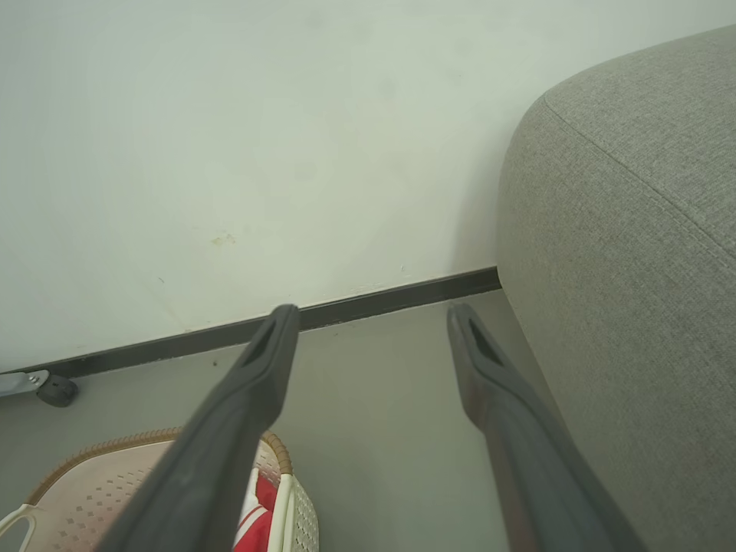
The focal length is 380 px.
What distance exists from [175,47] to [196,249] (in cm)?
25.5

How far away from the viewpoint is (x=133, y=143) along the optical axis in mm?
460

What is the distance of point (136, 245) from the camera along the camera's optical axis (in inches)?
21.81

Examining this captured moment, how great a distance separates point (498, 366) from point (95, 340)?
80.4 centimetres

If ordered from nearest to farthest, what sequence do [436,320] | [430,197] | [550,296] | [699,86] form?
[699,86]
[550,296]
[430,197]
[436,320]

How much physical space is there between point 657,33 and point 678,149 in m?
0.26

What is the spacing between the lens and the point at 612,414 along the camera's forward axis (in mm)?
221

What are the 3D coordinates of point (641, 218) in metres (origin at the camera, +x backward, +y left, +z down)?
(-0.199, -0.150, -0.032)

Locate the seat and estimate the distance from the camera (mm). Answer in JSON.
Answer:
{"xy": [701, 231], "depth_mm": 168}

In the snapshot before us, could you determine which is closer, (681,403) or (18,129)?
(681,403)

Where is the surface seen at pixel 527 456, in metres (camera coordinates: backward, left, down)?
(-0.061, -0.028, 0.031)

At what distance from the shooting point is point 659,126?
21.7 centimetres

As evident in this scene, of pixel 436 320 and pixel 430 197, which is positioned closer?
pixel 430 197

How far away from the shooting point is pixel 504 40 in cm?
38.0

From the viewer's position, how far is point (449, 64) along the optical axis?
0.40m

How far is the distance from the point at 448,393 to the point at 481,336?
428mm

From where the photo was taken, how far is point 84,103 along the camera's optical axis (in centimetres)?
43.1

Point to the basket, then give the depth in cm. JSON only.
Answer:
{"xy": [88, 475], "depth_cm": 40.4}

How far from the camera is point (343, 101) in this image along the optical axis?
1.393 ft
